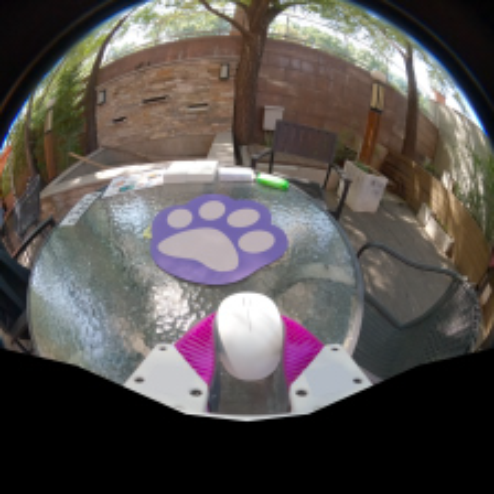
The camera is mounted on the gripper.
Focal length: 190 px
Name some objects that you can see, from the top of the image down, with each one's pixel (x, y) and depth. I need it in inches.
1. white utility box: [272, 113]; 102.3 in
2. black patio chair: [290, 137]; 50.3 in
3. white box: [179, 170]; 20.7 in
4. green marker: [267, 179]; 21.2 in
5. white planter box: [364, 192]; 73.8 in
6. purple paw mouse pad: [210, 239]; 13.8 in

